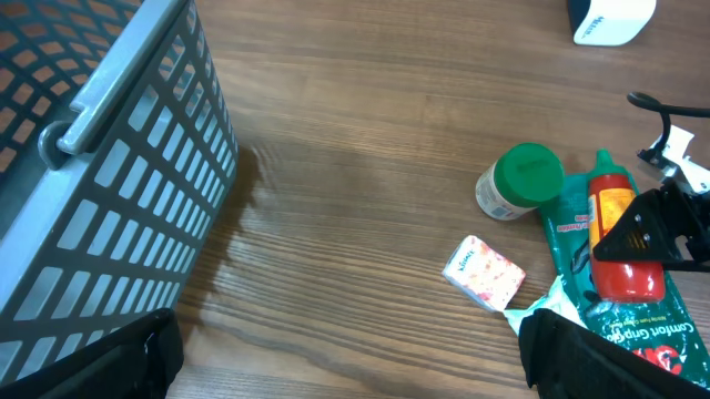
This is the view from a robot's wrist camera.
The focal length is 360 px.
### what depth is the surface at [373, 376] at
Measure in meters. Just the number.
0.386

### From the camera's point of view, is the surface at [404, 135] more than 0.74 m away? Return a boolean.
False

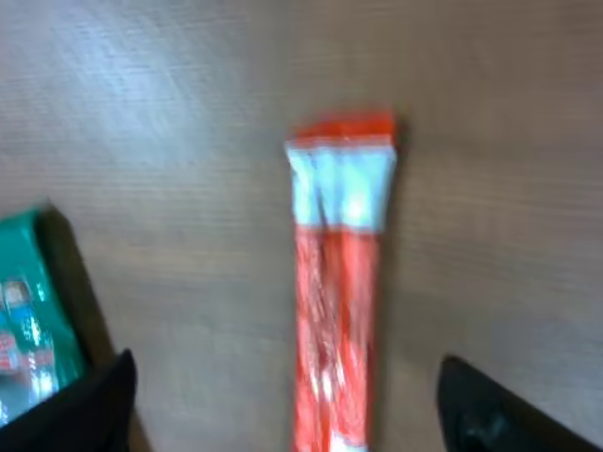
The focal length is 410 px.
### what depth is the surface at [331, 181] at
Measure in meters. Just the number.
0.127

### From the camera's point of view, is the surface at [514, 75] more than 0.05 m away? Return a boolean.
True

